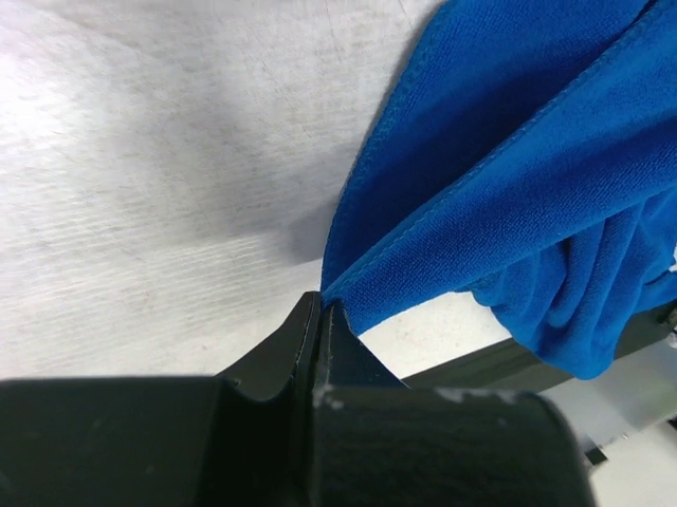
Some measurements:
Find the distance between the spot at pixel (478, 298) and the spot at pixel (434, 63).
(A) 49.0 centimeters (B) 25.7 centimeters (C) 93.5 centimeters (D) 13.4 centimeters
D
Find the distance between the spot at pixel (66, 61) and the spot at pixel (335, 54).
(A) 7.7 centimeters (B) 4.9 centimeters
A
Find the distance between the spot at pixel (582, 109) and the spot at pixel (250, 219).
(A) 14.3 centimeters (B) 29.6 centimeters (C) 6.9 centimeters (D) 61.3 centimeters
A
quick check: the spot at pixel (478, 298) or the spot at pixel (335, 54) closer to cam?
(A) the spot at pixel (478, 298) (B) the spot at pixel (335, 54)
B
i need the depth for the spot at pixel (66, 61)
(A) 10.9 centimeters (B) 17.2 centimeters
A
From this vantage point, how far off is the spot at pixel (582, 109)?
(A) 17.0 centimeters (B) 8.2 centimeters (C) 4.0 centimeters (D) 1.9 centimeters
A
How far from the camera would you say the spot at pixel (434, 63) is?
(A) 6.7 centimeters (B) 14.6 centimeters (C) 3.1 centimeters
B
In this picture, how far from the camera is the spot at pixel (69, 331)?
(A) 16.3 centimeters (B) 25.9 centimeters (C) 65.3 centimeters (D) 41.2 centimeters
A
